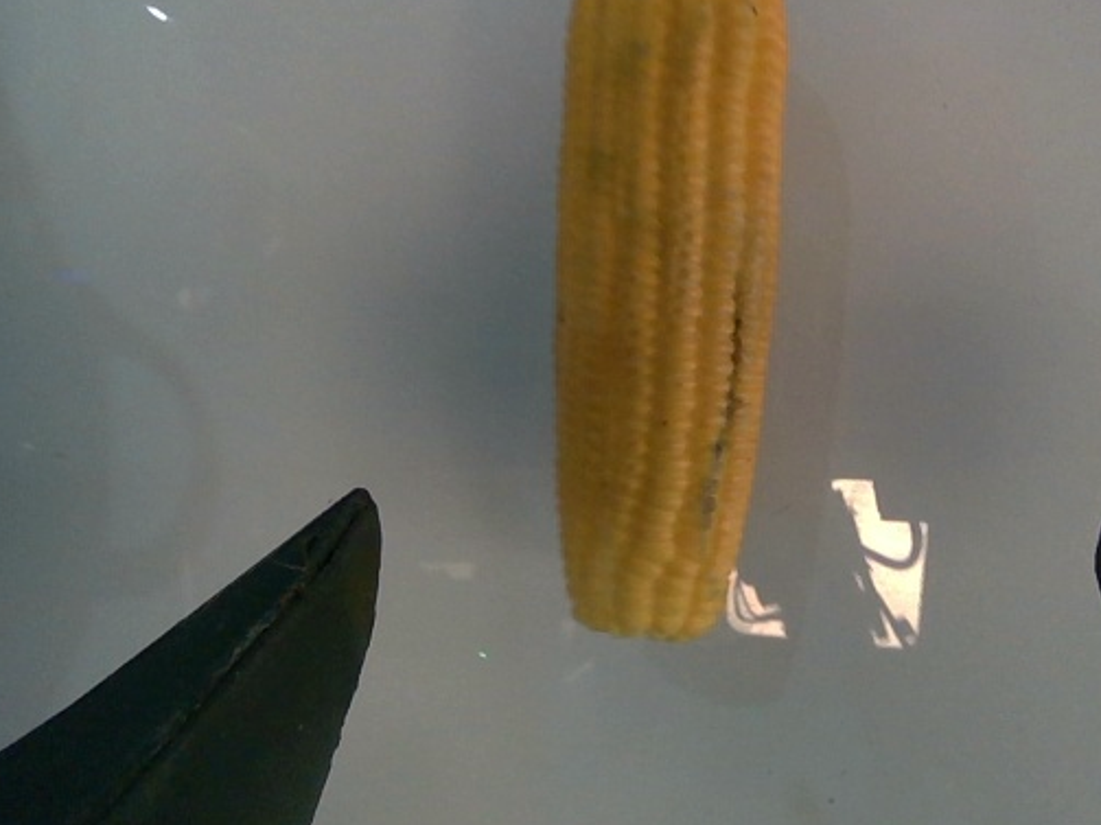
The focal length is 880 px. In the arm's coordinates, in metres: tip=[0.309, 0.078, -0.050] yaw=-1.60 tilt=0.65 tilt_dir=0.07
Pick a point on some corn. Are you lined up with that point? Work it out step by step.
Corn: pixel (677, 31)
Spot straight below the gripper: (730, 488)
Gap right in the image ~ -0.011 m
Gap up in the image ~ 0.090 m
Image right, in the arm's axes = (cos(yaw), sin(yaw)) = (cos(-1.60), sin(-1.60)) = (-0.029, -1.000)
Image up, in the arm's axes = (-sin(yaw), cos(yaw)) = (1.000, -0.029)
Move = gap right * image right + gap up * image up = -0.011 * (-0.029, -1.000) + 0.090 * (1.000, -0.029) = (0.090, 0.008) m
Target = tip + move = (0.309, 0.078) + (0.090, 0.008) = (0.399, 0.086) m
Length of the move = sqrt(0.090**2 + 0.008**2) = 0.090 m
Lined up (within 0.02 m)? 0.090 >= 0.02, so no
